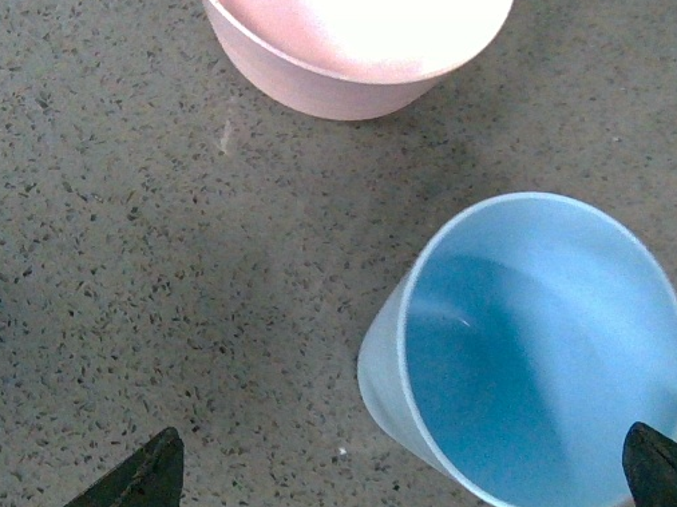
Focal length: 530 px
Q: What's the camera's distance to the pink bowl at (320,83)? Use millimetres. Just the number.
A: 174
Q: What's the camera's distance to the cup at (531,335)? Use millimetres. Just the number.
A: 175
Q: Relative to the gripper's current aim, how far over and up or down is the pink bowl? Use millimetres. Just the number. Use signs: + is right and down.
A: [-21, -50]
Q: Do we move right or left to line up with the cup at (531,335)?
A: right
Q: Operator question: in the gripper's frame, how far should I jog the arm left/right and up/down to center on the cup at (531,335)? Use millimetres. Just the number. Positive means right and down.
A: [49, 22]
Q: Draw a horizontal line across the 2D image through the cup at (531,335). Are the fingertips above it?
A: no
